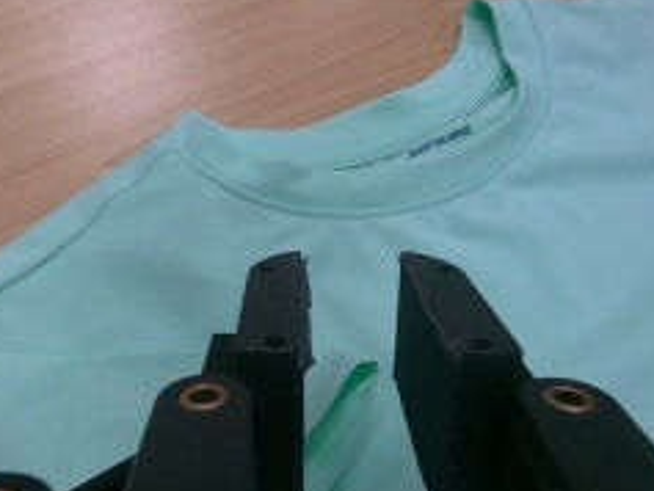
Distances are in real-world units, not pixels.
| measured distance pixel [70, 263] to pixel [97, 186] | 2.6 centimetres. |
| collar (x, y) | [365, 164] |
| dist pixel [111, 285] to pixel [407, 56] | 13.0 centimetres. |
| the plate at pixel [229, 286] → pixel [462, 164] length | Not in the image. |
